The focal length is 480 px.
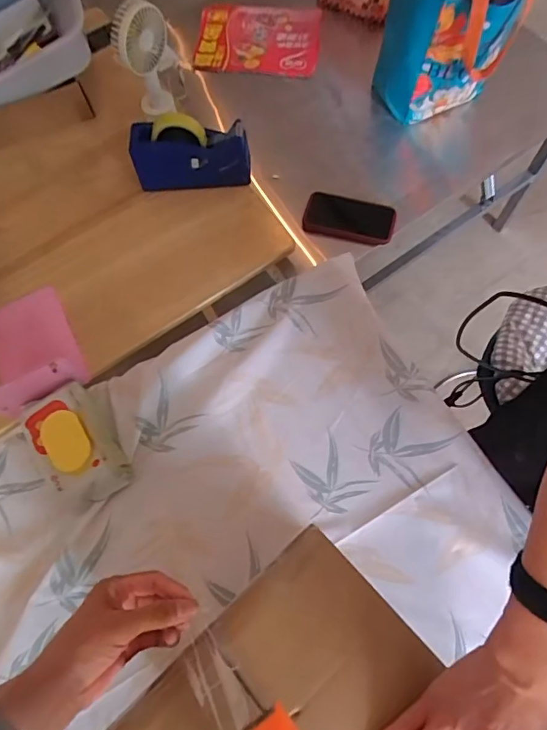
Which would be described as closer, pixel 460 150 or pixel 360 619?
pixel 360 619

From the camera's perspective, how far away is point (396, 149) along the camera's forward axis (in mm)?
959

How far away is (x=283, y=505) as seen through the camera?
0.68 metres

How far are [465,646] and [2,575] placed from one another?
24.88 inches

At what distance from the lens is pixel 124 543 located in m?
0.68

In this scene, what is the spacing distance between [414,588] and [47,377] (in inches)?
23.58

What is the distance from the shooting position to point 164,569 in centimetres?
66.5

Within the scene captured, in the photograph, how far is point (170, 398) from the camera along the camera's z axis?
74.7 cm

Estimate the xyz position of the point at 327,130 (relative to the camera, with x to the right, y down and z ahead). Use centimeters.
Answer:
(10.7, -47.1, 98.6)

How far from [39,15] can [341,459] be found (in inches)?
38.63

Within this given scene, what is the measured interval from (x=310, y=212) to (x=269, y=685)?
0.75 metres

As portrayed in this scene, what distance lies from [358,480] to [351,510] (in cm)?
4.4

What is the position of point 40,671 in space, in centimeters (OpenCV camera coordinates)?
(-18.1, 23.8, 36.3)

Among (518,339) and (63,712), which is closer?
(63,712)

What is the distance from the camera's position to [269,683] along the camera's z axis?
15.17 inches

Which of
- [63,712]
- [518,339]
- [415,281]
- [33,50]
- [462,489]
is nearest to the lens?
[63,712]

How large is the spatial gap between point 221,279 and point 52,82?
18.96 inches

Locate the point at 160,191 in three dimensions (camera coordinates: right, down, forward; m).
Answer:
(-0.204, -0.312, 0.877)

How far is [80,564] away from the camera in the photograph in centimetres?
65.9

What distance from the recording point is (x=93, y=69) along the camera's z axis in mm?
905

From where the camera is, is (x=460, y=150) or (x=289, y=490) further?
(x=460, y=150)

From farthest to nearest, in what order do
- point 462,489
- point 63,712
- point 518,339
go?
1. point 518,339
2. point 462,489
3. point 63,712

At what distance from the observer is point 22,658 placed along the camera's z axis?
60.9 cm
